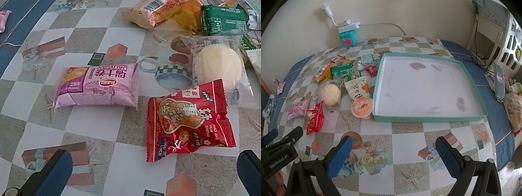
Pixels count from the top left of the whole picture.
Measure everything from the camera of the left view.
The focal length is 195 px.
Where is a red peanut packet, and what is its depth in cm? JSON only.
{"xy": [187, 123], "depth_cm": 16.9}
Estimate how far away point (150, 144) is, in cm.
19.1
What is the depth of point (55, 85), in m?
0.251
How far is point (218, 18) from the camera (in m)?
0.241
